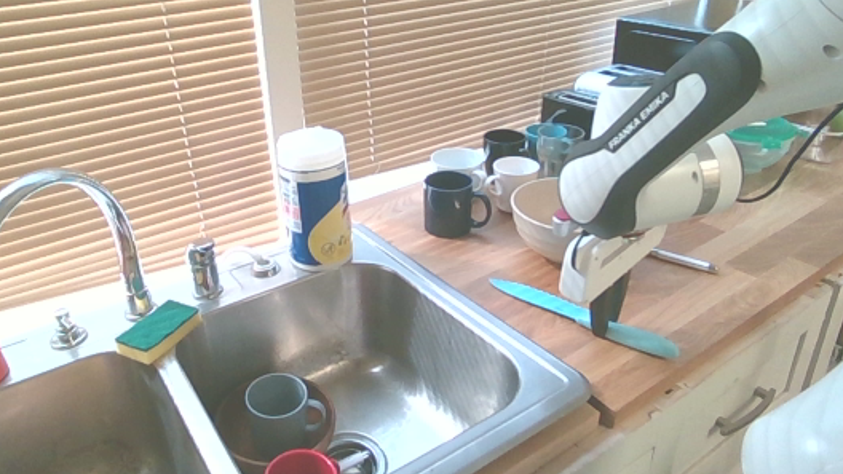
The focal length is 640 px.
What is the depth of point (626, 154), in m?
0.57
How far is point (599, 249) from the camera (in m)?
0.73
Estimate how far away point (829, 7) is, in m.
0.42
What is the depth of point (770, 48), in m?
0.46
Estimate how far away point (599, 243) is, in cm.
73.3
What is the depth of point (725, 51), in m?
0.47
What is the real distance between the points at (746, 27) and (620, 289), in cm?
44.5
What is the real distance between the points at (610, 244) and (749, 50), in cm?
33.0
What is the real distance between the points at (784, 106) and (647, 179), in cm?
12.1
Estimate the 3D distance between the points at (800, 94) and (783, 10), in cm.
6.3
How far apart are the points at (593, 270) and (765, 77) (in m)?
0.33
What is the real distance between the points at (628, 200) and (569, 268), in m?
0.18
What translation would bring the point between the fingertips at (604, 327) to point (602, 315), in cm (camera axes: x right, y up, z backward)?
-1.8, 2.6, 4.0
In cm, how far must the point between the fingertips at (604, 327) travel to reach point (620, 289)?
6.1
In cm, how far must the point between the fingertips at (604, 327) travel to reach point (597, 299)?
7.4
